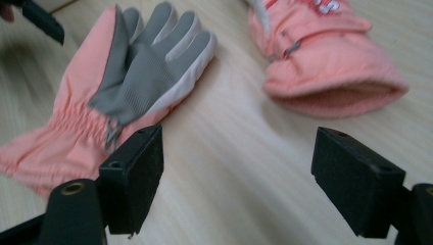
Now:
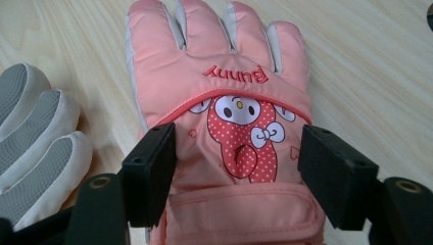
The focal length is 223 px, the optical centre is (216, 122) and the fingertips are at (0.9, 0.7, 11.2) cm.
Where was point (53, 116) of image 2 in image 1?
[192, 24]
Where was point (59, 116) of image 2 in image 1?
[195, 24]
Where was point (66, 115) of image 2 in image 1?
[200, 24]
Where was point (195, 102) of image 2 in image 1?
out of view
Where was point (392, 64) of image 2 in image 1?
out of view
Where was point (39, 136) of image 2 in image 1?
[185, 34]
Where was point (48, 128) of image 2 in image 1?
[189, 30]
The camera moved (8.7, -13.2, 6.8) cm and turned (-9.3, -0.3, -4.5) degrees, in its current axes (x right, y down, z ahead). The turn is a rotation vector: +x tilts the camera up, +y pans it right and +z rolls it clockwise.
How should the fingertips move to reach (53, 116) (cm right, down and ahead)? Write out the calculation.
In image 1: (192, 24)
Lens distortion: small
With the camera's turn undone = (192, 24) rotated by (9.3, 0.3, 4.5) degrees = (201, -25)
Shift in x = 201 − 53 = 148 px
Pixels from centre = 201 − 216 = -15 px
Depth = (focal length × move right − pixels from centre × move ahead) ÷ shift = (223 × 8.7 − (-15) × 6.8) ÷ 148 = (1940.1 − (-102)) ÷ 148 = 2042.1 ÷ 148 = 13.8 cm
Right of the camera = (x − centre x) × depth ÷ focal length = (53 − 216) × 13.8 ÷ 223 = -10.1 cm
Down from the camera = (y − centre y) × depth ÷ focal length = (116 − 122) × 13.8 ÷ 223 = -0.4 cm
Offset = (right, down, depth) − fingertips = (-10.1, -0.4, 13.8) − (0.9, 0.7, 11.2) = (-11.0, -1.1, 2.6) cm
Between the fingers? no
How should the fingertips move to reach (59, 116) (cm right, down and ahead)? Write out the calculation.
In image 1: (195, 24)
Lens distortion: small
With the camera's turn undone = (195, 24) rotated by (9.3, 0.3, 4.5) degrees = (204, -24)
Shift in x = 204 − 59 = 145 px
Pixels from centre = 204 − 216 = -12 px
Depth = (focal length × move right − pixels from centre × move ahead) ÷ shift = (223 × 8.7 − (-12) × 6.8) ÷ 145 = (1940.1 − (-81.6)) ÷ 145 = 2021.7 ÷ 145 = 13.9 cm
Right of the camera = (x − centre x) × depth ÷ focal length = (59 − 216) × 13.9 ÷ 223 = -9.8 cm
Down from the camera = (y − centre y) × depth ÷ focal length = (116 − 122) × 13.9 ÷ 223 = -0.4 cm
Offset = (right, down, depth) − fingertips = (-9.8, -0.4, 13.9) − (0.9, 0.7, 11.2) = (-10.7, -1.1, 2.7) cm
Between the fingers? no
